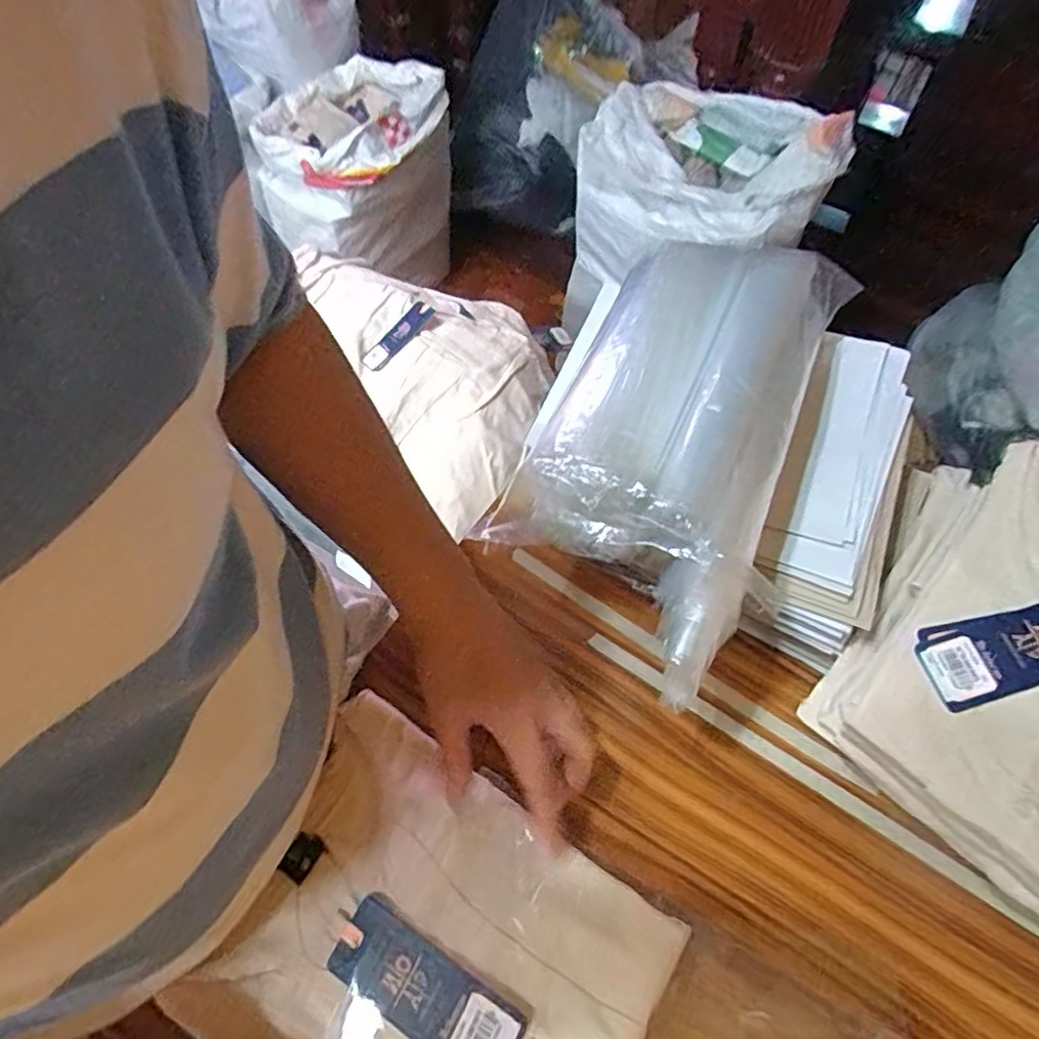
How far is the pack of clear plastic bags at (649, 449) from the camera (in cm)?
45.3
